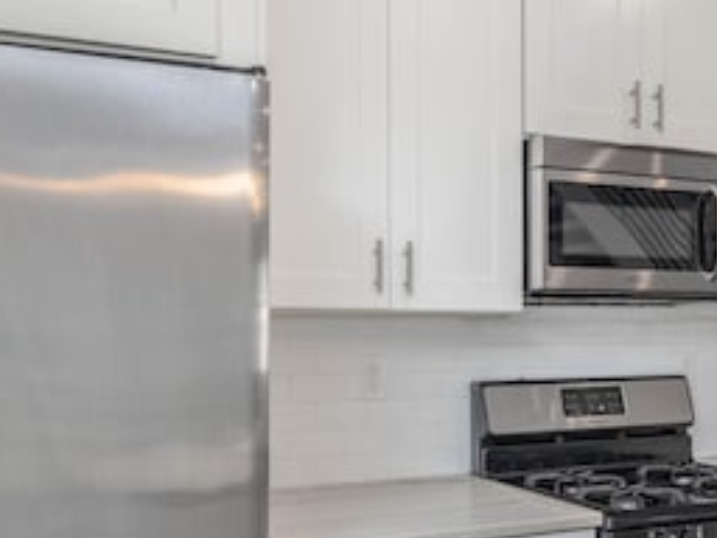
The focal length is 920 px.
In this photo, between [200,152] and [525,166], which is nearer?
[200,152]

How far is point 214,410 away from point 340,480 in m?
1.02

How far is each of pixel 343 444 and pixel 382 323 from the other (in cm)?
36

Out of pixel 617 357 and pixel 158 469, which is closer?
pixel 158 469

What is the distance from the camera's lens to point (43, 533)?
1.46 m

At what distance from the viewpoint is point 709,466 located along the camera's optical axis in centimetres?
276

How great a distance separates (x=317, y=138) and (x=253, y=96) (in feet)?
2.01

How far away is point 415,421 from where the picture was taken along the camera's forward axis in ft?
8.61

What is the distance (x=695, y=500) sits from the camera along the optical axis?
220cm

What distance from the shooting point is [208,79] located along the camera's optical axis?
165cm

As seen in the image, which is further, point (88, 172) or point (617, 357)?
point (617, 357)

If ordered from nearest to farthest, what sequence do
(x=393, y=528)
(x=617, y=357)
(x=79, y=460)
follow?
1. (x=79, y=460)
2. (x=393, y=528)
3. (x=617, y=357)

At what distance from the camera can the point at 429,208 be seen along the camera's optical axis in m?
2.39

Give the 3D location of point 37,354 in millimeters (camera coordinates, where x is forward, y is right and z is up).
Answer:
(1490, -516, -142)

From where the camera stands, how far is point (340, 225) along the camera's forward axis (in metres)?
2.29

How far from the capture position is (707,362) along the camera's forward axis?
9.97ft

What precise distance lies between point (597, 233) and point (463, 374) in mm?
567

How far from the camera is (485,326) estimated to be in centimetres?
275

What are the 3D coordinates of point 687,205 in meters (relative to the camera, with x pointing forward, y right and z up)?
(2.64, 0.95, 0.17)

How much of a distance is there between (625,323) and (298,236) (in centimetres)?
123

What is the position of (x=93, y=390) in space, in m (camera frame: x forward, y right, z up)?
(1.51, -0.43, -0.20)

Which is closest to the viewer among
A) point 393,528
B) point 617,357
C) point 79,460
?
point 79,460

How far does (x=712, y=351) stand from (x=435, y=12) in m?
1.50
